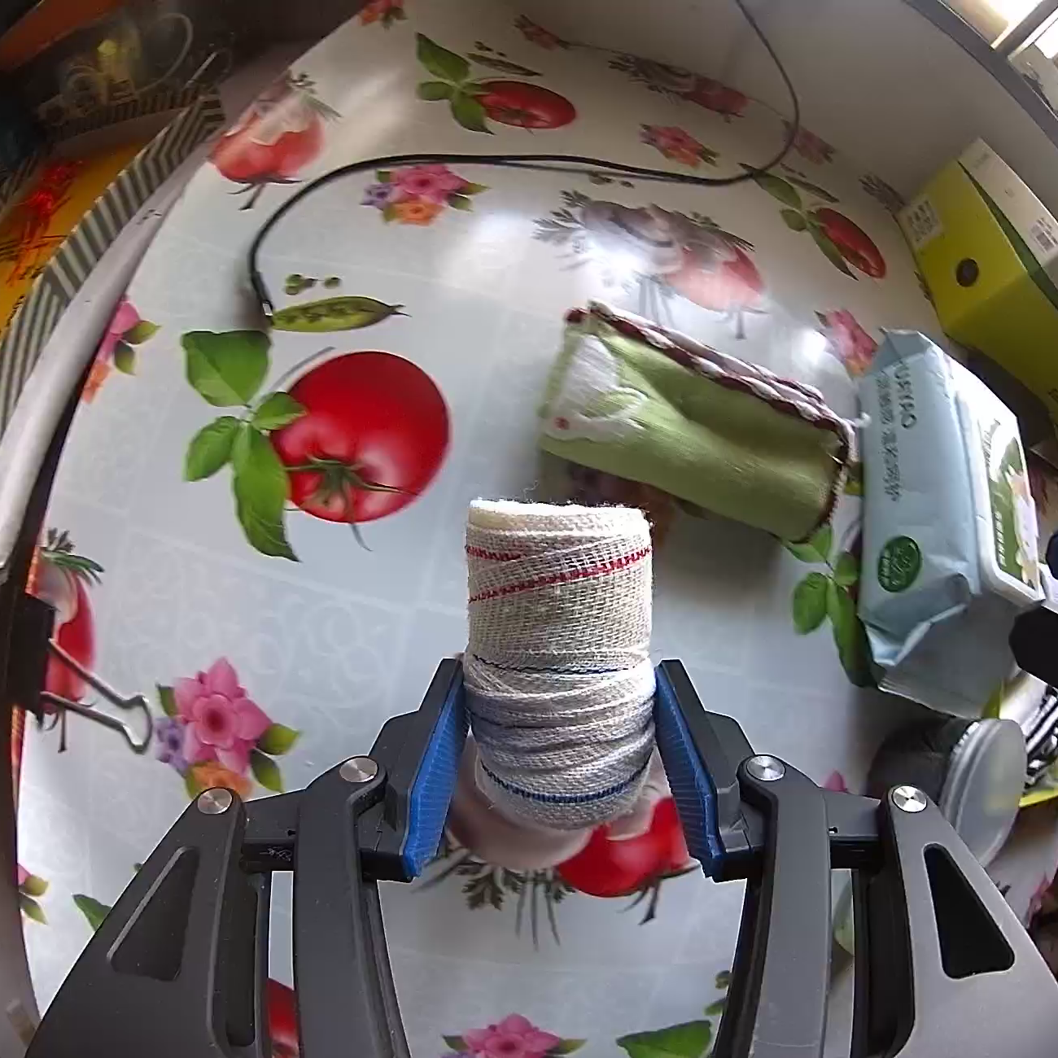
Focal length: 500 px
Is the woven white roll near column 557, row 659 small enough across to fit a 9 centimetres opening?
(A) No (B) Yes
(B)
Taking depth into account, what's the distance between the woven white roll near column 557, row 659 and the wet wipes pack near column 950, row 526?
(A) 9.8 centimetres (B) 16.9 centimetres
(B)
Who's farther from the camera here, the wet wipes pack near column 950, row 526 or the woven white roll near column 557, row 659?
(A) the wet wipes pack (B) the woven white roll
(A)
